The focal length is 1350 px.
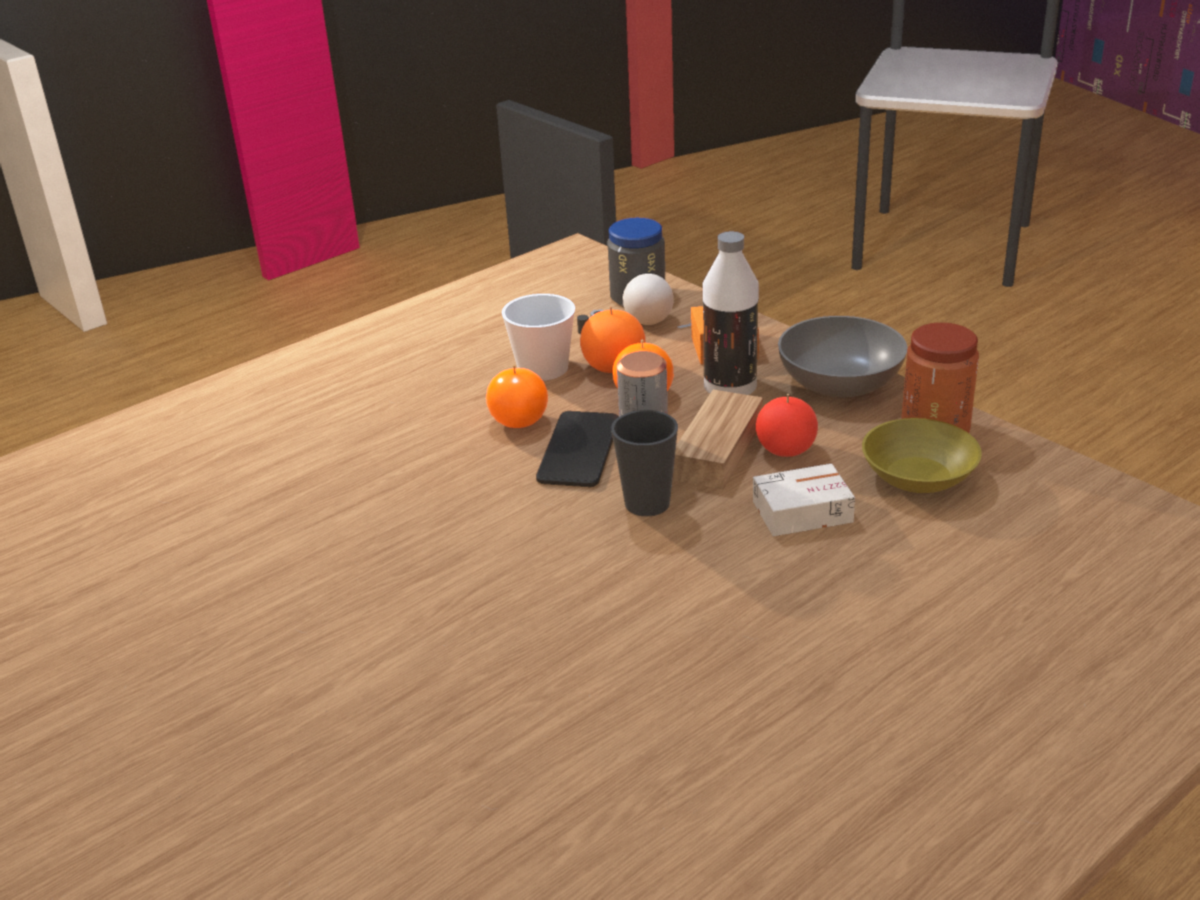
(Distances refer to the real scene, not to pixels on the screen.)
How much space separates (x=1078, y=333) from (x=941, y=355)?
186.6 centimetres

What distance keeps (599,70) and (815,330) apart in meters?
2.516

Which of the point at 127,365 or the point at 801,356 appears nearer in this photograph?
the point at 801,356

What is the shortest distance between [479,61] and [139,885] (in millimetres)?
3122

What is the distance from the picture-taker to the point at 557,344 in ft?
5.435

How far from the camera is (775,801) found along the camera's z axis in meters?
1.091

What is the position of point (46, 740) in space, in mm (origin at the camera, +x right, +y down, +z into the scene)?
(-487, 256, 1190)

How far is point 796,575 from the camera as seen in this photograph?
1335 millimetres

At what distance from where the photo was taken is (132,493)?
1.516 m

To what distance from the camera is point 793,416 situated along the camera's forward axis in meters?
1.477

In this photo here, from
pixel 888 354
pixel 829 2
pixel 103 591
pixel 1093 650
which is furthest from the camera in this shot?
pixel 829 2

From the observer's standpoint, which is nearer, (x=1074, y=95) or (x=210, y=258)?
(x=210, y=258)

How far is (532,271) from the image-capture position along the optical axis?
1955mm

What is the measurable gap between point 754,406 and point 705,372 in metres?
0.112

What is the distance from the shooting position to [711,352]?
1.606 metres

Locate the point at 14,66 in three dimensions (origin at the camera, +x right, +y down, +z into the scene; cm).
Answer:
(-132.1, -86.5, 304.9)

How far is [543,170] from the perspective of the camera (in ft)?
9.435
